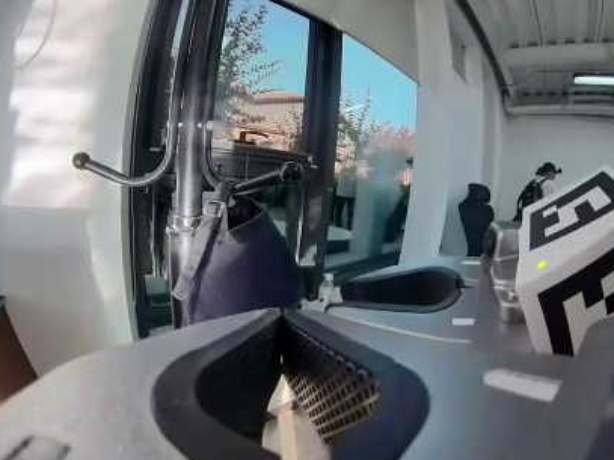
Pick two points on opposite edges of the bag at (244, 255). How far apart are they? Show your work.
Real size ≈ 9.6 cm
Endpoints: (184, 266), (289, 248)
Size in pixels = √((289 - 184)² + (266 - 248)²) = 107 px
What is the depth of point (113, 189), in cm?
40.4
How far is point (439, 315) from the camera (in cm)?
10.6
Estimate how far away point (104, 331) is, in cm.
42.0
